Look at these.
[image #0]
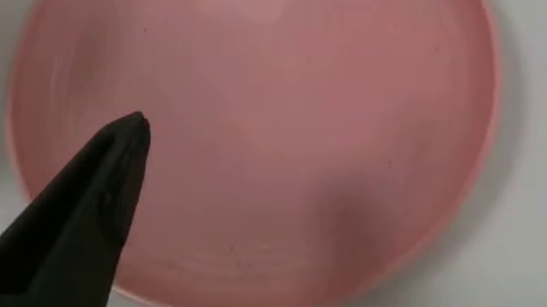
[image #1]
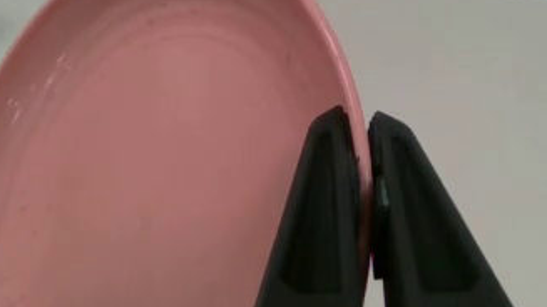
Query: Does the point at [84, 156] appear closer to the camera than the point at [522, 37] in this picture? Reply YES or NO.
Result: YES
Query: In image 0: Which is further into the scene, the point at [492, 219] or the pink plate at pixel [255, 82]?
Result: the pink plate at pixel [255, 82]
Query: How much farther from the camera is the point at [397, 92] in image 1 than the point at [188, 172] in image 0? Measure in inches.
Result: 13.1 inches
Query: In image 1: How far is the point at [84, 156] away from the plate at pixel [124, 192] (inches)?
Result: 0.8 inches
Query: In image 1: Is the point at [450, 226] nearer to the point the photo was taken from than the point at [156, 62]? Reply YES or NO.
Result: YES
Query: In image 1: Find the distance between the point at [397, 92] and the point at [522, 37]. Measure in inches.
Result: 6.8 inches
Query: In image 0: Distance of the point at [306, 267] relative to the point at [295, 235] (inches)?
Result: 0.5 inches
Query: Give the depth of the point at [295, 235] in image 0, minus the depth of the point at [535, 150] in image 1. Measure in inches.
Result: -10.4 inches
